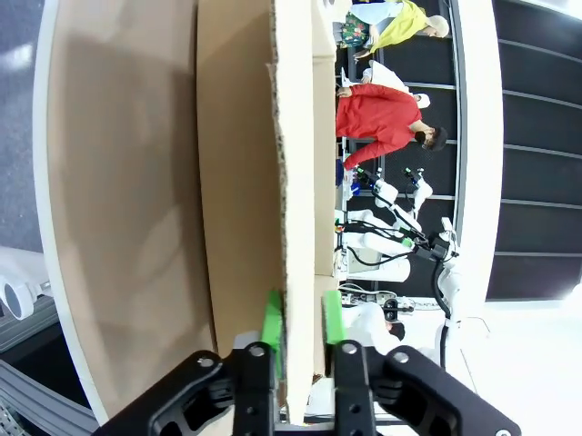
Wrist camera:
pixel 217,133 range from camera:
23.8 centimetres
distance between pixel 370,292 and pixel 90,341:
541.5 centimetres
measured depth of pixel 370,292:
526.1 centimetres
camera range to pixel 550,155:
397.4 centimetres
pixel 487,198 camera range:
431.8 centimetres
